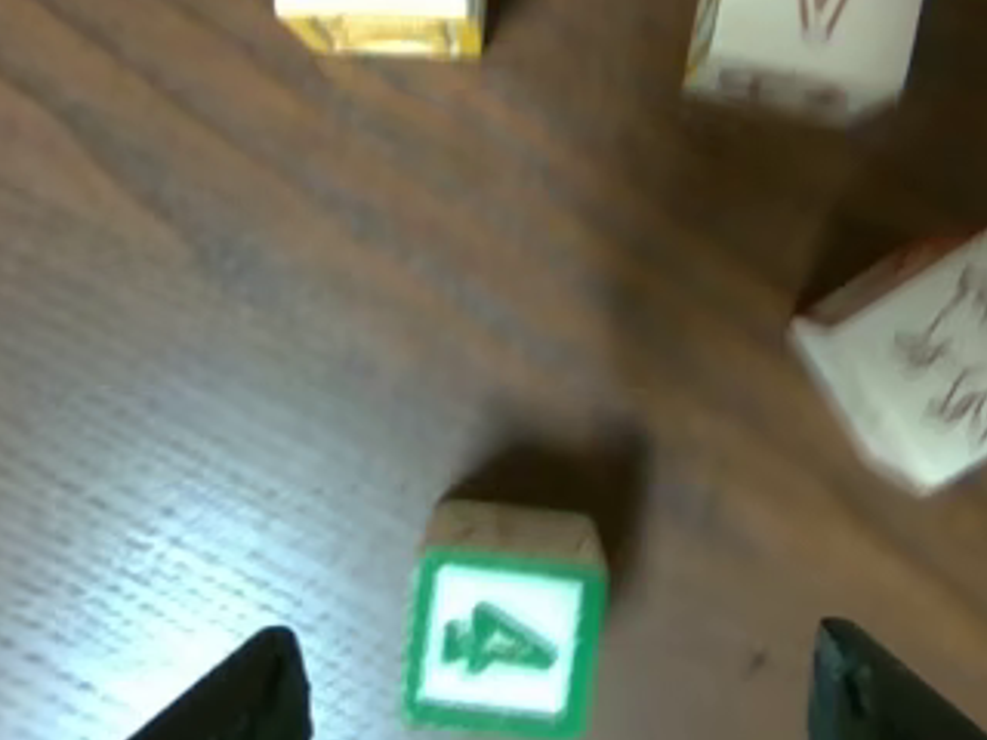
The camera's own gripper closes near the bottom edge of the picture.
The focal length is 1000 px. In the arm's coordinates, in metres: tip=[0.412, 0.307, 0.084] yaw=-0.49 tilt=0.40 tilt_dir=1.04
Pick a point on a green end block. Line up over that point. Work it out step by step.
Green end block: pixel (504, 608)
Going straight down, the gripper lands at: (534, 558)
Gap right in the image ≈ -0.005 m
Gap up in the image ≈ -0.008 m
Image right, in the arm's axes = (cos(yaw), sin(yaw)) = (cos(-0.49), sin(-0.49)) = (0.882, -0.471)
Image up, in the arm's axes = (-sin(yaw), cos(yaw)) = (0.471, 0.882)
Move = gap right * image right + gap up * image up = -0.005 * (0.882, -0.471) + (-0.008) * (0.471, 0.882) = (-0.008, -0.005) m
Target = tip + move = (0.412, 0.307) + (-0.008, -0.005) = (0.404, 0.302) m
Length of the move = sqrt((-0.008)^2 + (-0.005)^2) = 0.009 m
Lined up before the move (within 0.02 m)? 0.009 < 0.02, so yes
